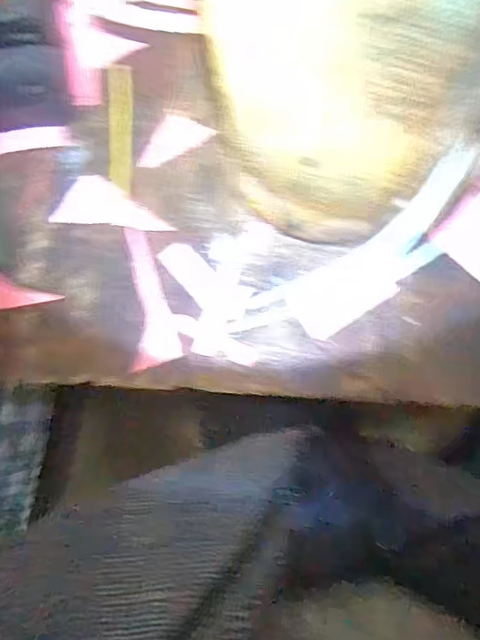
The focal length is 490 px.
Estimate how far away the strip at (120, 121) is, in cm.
45.5
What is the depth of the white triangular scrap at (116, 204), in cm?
44.6
